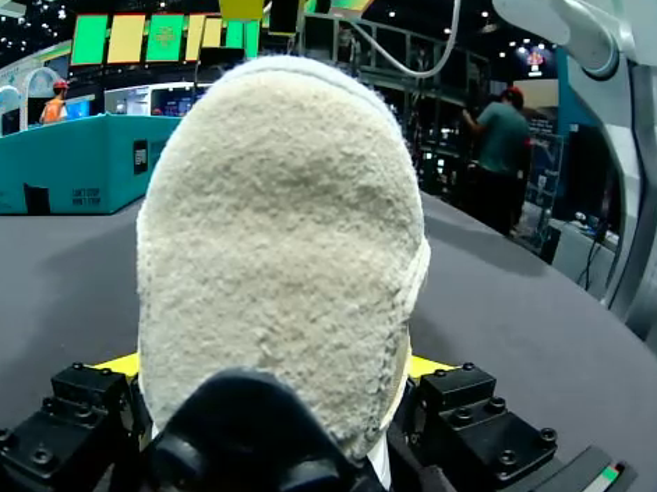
depth order the spot at (122, 301) vs the spot at (328, 119) - farther: The spot at (122, 301)
measured depth of the spot at (70, 213): 30.3 centimeters
the spot at (322, 353) distance from viewpoint: 5.5 centimeters
depth reading for the spot at (140, 406): 6.8 centimeters
